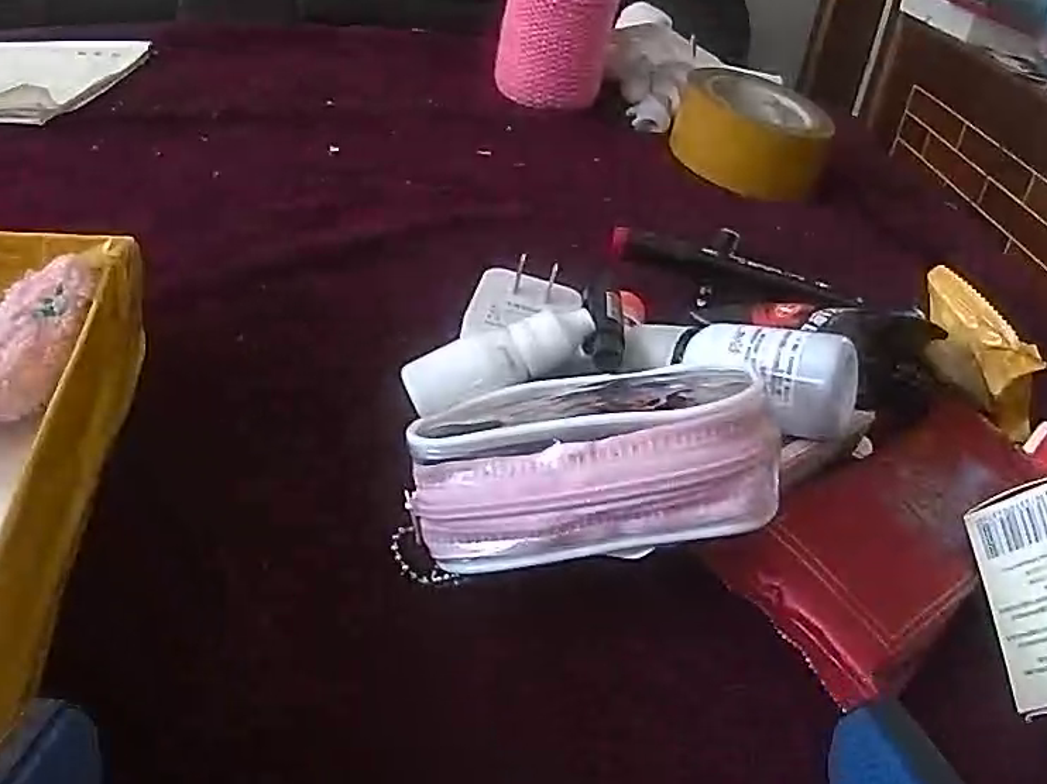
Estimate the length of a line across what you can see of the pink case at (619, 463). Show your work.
Actual size ≈ 9.4 cm
Opposite edges: (413, 491), (781, 442)
Size in the image = √((781 − 413)² + (491 − 442)²) = 371 px
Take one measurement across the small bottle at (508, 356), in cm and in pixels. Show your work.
Actual size ≈ 6.5 cm
Opposite edges: (405, 388), (595, 330)
Size in the image = √((595 − 405)² + (388 − 330)²) = 199 px
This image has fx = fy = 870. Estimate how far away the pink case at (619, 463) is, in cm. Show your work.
Distance = focal length × actual size ÷ size in the image = 870 × 9.4 ÷ 371 = 22.0 cm
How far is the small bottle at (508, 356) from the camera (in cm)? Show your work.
Distance = focal length × actual size ÷ size in the image = 870 × 6.5 ÷ 199 = 28.4 cm
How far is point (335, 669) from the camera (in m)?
0.207
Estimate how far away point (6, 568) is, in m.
0.169
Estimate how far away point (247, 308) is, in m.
0.323
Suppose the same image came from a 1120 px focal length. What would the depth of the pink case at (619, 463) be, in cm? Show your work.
Distance = focal length × actual size ÷ size in the image = 1120 × 9.4 ÷ 371 = 28.4 cm
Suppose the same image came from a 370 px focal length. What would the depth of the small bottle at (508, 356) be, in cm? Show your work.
Distance = focal length × actual size ÷ size in the image = 370 × 6.5 ÷ 199 = 12.1 cm
